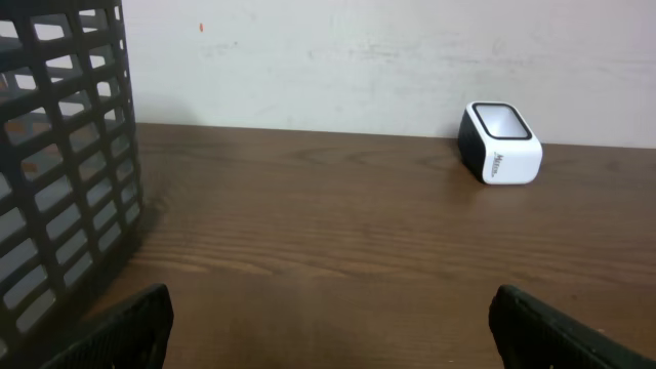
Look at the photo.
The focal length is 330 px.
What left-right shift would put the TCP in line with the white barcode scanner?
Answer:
To line the gripper up with the white barcode scanner, it needs to move 232 millimetres to the right.
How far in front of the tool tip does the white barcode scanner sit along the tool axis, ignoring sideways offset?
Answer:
Moving straight along its axis, the tool tip reaches the level of the white barcode scanner after 361 millimetres.
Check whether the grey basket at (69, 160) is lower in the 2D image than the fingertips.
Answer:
No.
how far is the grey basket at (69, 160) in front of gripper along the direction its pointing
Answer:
Only counting the approach direction, the grey basket is forward of the fingertip plane by 131 millimetres.
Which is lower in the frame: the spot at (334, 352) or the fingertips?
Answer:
The spot at (334, 352) is lower in the frame.
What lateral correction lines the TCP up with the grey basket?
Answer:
I need to move sideways to line up with the grey basket, and the move is 172 millimetres to the left.
